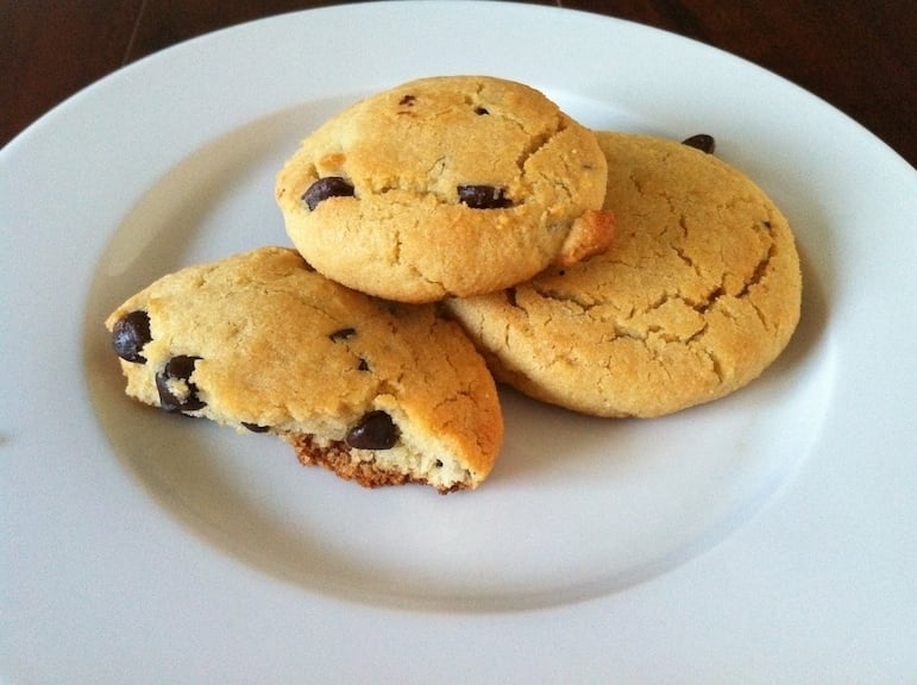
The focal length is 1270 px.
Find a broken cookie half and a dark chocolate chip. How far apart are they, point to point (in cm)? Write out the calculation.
Broken cookie half: at (313, 369), depth ≈ 22.4 cm
Dark chocolate chip: at (483, 198), depth ≈ 22.4 cm
Offset across the image ≈ 4.3 cm
Depth offset = 22.4 - 22.4 = 0.0 cm
Total distance = √(offset across the image² + depth offset²) = √(4.3² + 0.0²) = 4.3 cm
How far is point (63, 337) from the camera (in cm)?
24.4
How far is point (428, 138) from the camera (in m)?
0.23
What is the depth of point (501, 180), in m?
0.23
